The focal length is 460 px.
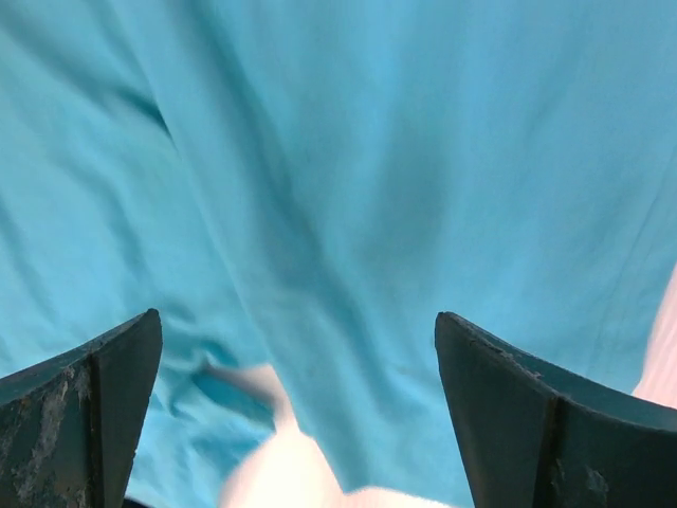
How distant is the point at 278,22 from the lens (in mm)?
197

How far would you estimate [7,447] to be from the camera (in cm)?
6.8

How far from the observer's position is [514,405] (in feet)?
0.314

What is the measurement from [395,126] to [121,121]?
132 mm

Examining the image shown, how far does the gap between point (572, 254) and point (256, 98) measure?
0.159 m

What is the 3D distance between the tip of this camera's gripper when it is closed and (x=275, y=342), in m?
0.099

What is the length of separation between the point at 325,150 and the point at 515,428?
0.148 meters

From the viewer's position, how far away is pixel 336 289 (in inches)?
9.03

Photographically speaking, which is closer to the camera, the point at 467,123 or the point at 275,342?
the point at 467,123

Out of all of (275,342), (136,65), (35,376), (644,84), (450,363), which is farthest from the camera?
(275,342)

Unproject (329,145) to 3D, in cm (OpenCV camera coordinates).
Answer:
(-0.4, -4.9, 21.0)

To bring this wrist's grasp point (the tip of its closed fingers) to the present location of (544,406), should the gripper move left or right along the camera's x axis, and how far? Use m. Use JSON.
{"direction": "right", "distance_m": 0.050}

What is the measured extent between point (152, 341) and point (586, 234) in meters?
0.184

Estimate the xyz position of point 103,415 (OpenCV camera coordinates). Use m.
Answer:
(-0.054, 0.037, 0.100)

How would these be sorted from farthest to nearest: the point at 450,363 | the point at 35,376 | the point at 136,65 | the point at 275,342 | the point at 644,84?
the point at 275,342 > the point at 136,65 > the point at 644,84 > the point at 450,363 > the point at 35,376

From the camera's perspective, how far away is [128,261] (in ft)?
0.786

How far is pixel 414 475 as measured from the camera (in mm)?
256

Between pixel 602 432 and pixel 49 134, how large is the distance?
0.259 m

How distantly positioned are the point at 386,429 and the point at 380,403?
0.053ft

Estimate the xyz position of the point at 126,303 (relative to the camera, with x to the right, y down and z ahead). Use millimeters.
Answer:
(-119, 28, 248)

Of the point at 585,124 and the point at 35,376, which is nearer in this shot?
the point at 35,376

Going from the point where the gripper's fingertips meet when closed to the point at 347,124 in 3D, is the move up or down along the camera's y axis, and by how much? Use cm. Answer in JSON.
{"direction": "up", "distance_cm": 7.9}

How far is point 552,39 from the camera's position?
18.7 centimetres

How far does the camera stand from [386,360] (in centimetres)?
23.8

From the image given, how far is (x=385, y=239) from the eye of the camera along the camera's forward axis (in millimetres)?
220

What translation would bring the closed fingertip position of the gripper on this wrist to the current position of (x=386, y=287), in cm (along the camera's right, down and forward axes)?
(3.7, -0.5, 7.8)

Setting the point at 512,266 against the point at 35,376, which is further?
the point at 512,266
